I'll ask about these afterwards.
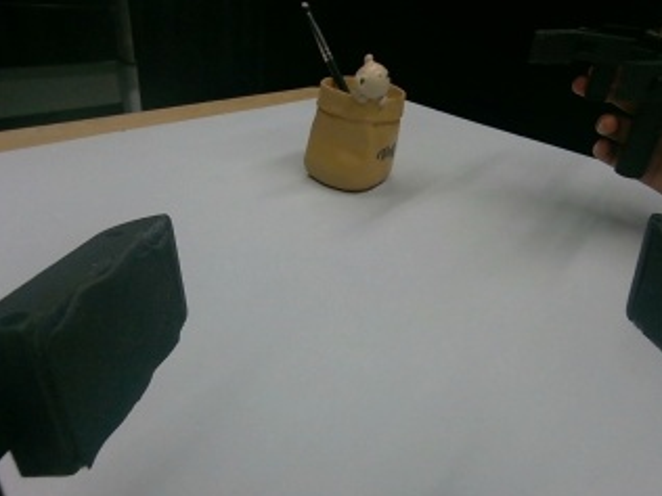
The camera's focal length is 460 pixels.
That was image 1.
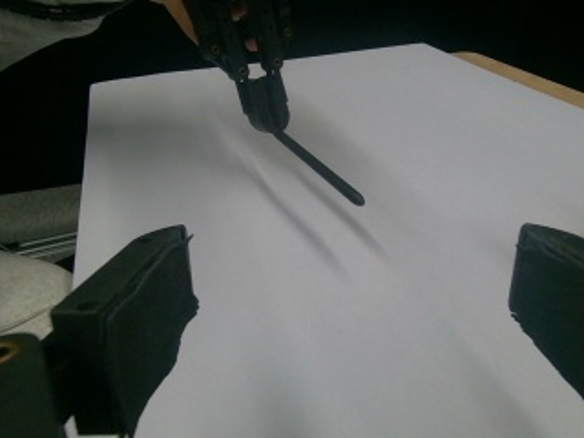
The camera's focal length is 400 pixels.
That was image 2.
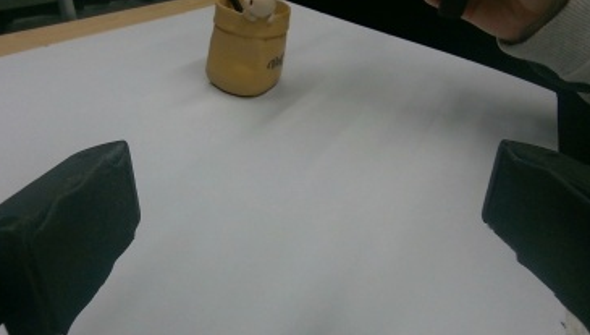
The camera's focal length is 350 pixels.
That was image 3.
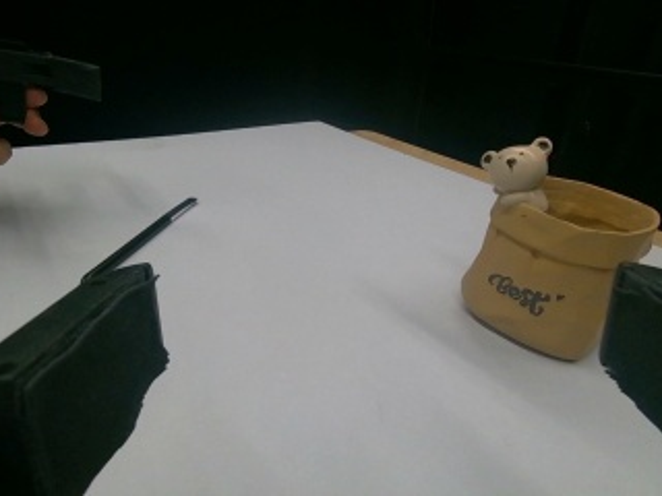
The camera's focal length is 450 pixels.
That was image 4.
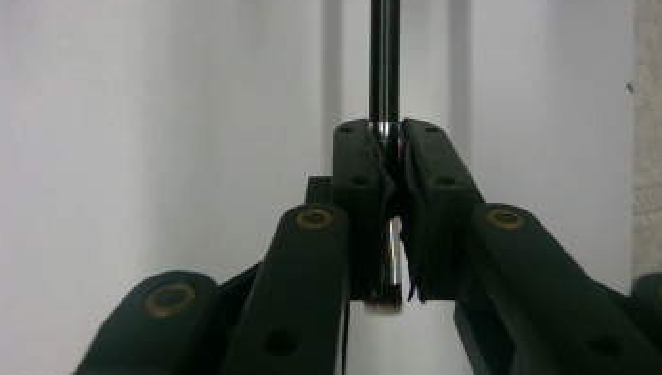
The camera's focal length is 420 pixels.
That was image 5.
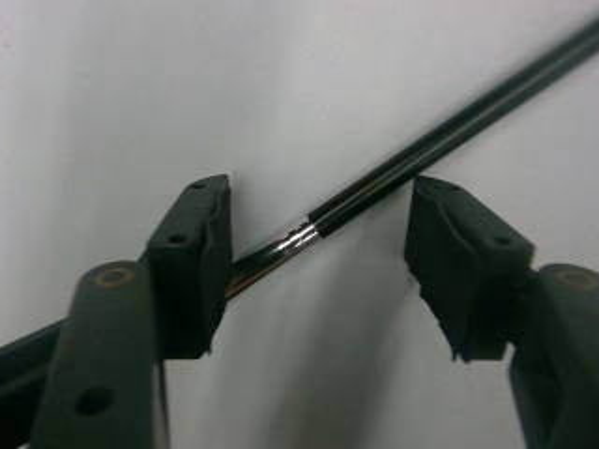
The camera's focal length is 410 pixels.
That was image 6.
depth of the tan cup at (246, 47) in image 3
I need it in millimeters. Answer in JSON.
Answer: {"result_mm": 319}
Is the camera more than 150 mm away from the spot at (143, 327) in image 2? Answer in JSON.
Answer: {"result": false}
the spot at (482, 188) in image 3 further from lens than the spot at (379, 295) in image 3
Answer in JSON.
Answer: {"result": true}
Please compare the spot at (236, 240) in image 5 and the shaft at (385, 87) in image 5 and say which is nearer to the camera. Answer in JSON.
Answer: {"result": "shaft at (385, 87) in image 5"}
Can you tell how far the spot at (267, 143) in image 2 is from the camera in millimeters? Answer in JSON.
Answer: {"result_mm": 371}
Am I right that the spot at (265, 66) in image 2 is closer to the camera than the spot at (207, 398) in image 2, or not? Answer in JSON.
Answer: {"result": false}
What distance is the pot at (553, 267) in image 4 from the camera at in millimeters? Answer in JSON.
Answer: {"result_mm": 216}
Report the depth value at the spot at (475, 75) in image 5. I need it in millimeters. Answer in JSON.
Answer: {"result_mm": 160}
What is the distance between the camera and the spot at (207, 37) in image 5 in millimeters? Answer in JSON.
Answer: {"result_mm": 171}
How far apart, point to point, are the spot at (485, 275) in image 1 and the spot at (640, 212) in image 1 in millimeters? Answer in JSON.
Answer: {"result_mm": 254}
